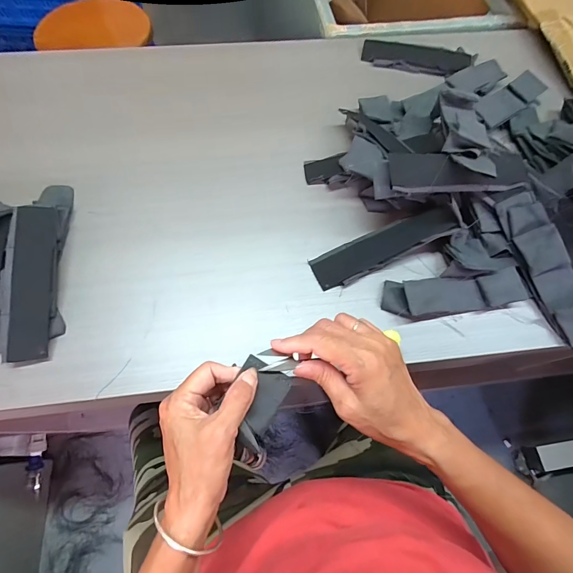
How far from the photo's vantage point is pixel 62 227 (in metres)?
0.440

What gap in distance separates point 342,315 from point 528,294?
277 mm

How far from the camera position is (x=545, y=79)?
55.5 centimetres

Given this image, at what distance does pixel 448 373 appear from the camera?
3.547 ft

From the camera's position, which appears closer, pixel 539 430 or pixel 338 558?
pixel 338 558

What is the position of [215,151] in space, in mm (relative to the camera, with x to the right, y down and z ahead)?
(-106, -201, 503)

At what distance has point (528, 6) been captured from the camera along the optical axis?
622 mm

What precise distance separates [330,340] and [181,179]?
1.179 feet

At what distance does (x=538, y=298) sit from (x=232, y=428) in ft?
1.324

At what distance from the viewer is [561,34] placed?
59.2 centimetres

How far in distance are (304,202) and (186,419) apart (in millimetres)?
350

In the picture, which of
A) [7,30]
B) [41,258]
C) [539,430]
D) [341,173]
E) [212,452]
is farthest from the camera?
[7,30]

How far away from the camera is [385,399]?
0.842ft

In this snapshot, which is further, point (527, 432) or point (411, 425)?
point (527, 432)

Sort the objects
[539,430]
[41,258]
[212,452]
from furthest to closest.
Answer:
[539,430], [41,258], [212,452]

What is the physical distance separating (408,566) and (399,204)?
0.387 meters

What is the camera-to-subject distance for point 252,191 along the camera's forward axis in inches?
20.01

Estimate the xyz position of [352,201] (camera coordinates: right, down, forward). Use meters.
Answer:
(0.095, -0.122, 0.490)

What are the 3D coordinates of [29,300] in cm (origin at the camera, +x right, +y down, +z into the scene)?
(-29.5, 1.6, 38.8)

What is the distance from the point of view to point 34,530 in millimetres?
943

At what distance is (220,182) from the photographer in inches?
19.87

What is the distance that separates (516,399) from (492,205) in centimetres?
84.2

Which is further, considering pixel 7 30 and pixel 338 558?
pixel 7 30
